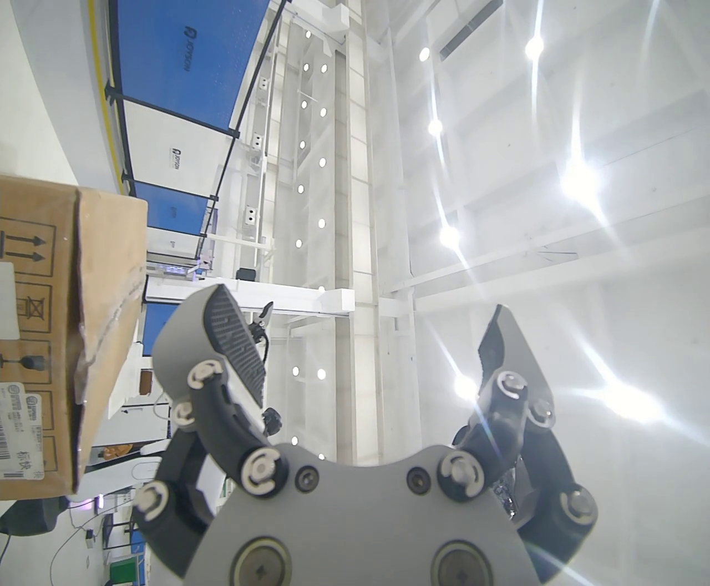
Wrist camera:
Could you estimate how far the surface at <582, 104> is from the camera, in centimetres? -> about 337.5 cm
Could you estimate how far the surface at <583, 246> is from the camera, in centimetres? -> about 354.1 cm
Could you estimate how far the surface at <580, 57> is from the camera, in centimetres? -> about 332.6 cm
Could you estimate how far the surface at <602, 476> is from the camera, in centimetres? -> about 306.4 cm
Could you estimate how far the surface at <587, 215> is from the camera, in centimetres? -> about 343.3 cm
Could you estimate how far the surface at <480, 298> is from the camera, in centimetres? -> about 445.6 cm
